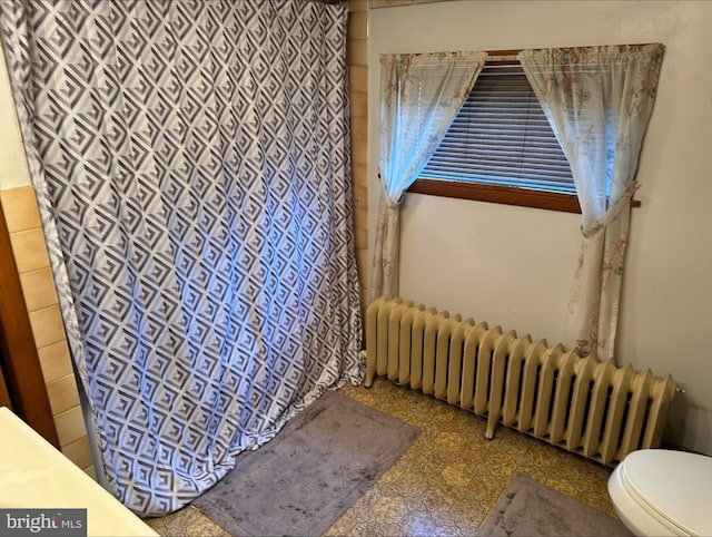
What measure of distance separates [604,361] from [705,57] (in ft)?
4.07

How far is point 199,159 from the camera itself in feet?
6.51

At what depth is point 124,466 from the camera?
1.89m

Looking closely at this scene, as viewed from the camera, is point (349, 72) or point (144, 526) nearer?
point (144, 526)

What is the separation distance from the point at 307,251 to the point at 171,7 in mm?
1235

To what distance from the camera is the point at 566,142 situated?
2.04 meters

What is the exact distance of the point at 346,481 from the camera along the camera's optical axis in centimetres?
216

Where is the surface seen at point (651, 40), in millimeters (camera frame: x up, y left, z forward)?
(845, -1097, 1825)

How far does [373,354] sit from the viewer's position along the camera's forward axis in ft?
9.07

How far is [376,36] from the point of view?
2508mm

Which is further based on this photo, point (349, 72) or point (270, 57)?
point (349, 72)

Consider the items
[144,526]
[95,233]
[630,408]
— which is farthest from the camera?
[630,408]

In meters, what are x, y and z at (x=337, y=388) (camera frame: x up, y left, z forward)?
(-0.69, 0.11, 2.83)

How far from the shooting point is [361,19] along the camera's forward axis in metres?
2.54

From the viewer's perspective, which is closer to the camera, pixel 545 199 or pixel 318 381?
pixel 545 199

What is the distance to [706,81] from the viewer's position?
69.6 inches

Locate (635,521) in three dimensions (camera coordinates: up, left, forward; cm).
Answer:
(-76, -84, 148)

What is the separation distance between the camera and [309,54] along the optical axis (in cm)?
238

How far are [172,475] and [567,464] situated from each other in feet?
5.71

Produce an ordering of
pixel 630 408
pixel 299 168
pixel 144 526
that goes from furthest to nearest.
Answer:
pixel 299 168 → pixel 630 408 → pixel 144 526

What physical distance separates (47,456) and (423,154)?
6.41 ft

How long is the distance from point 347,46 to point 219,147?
3.37 ft

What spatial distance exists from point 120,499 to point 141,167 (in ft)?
4.15
